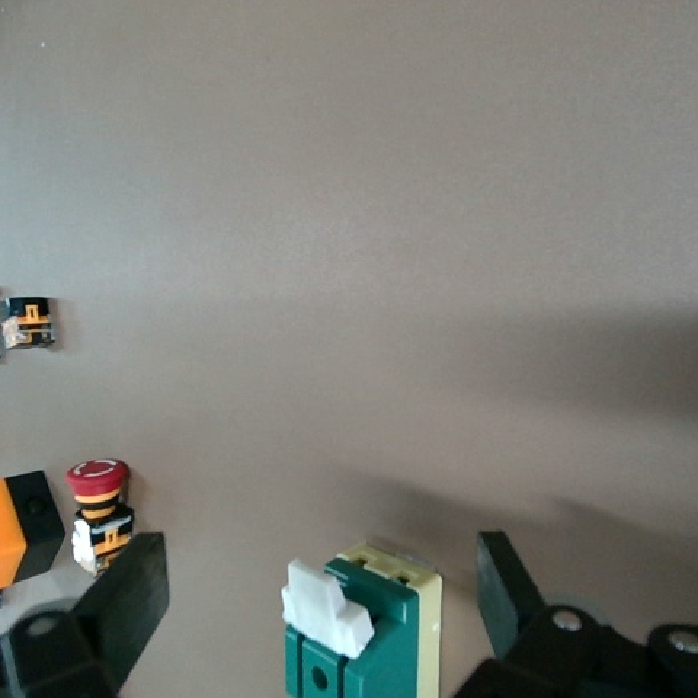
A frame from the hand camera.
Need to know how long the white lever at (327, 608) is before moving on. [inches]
About 1.5in

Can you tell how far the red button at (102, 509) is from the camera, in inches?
About 15.4in

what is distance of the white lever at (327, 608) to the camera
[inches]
About 7.7in

